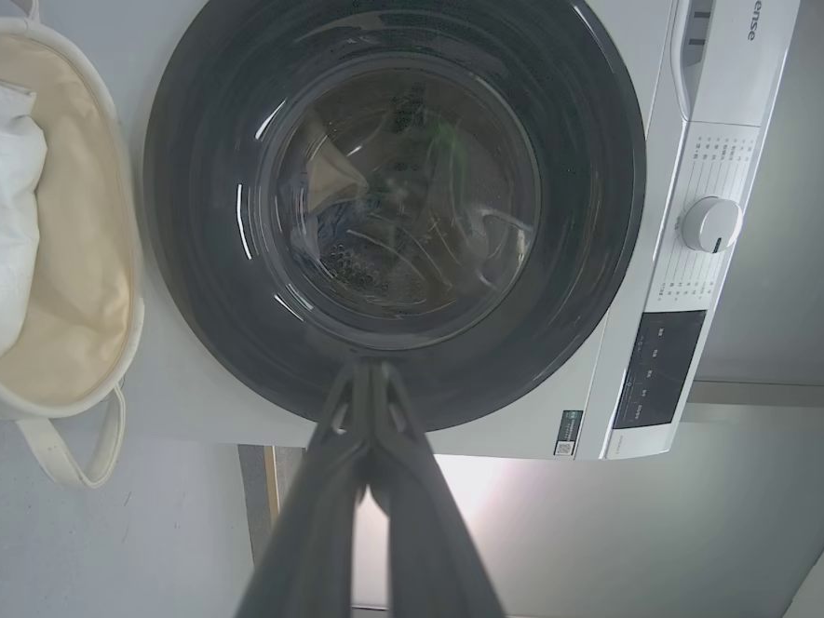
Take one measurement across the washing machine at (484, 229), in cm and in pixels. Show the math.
Real span ≈ 60.7 cm
Edge pixels: (145, 229), (740, 229)
Span in the image = 740 − 145 = 595 px
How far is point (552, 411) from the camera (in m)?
0.538
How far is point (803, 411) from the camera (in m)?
1.540
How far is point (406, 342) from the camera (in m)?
0.535
